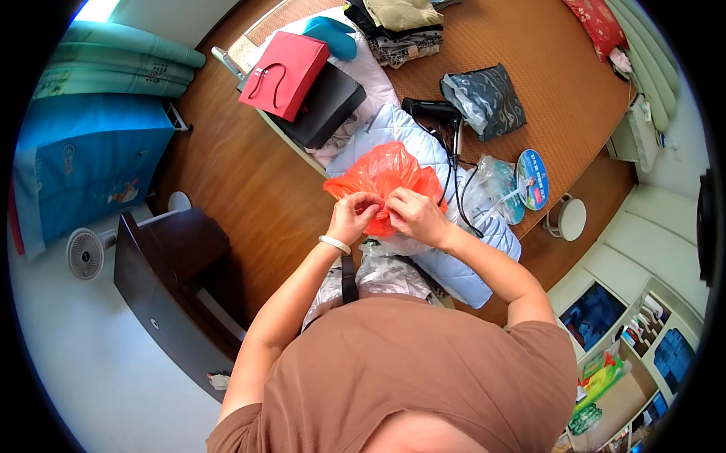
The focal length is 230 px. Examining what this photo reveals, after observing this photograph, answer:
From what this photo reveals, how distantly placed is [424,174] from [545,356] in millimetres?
496

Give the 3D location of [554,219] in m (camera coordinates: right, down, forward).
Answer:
(1.163, -0.054, 1.054)

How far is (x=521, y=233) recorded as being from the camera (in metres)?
0.781

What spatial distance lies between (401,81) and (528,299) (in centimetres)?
73.3

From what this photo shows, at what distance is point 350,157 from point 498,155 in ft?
1.750

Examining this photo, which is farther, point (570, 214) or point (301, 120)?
point (570, 214)

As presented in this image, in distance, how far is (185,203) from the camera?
1.360 metres

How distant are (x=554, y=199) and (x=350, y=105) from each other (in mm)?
875

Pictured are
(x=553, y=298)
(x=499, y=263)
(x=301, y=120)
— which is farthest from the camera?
(x=553, y=298)

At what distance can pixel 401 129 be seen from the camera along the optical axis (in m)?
0.613

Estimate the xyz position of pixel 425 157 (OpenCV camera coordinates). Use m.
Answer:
(0.172, -0.199, 0.610)

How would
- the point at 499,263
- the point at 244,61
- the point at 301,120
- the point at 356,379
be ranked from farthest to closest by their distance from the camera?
the point at 244,61 > the point at 301,120 > the point at 499,263 > the point at 356,379

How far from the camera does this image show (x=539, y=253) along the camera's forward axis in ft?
3.484

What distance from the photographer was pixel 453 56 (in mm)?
616

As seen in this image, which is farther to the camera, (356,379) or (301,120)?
(301,120)

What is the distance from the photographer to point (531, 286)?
0.315 meters

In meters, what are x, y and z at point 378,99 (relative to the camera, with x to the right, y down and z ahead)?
(0.046, -0.413, 0.659)

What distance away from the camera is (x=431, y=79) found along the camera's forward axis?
2.149ft

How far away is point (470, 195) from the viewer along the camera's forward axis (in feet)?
2.027

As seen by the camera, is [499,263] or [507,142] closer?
[499,263]

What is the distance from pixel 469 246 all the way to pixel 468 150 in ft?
1.643

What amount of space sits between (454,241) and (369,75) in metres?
0.592

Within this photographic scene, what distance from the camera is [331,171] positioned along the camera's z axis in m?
0.669
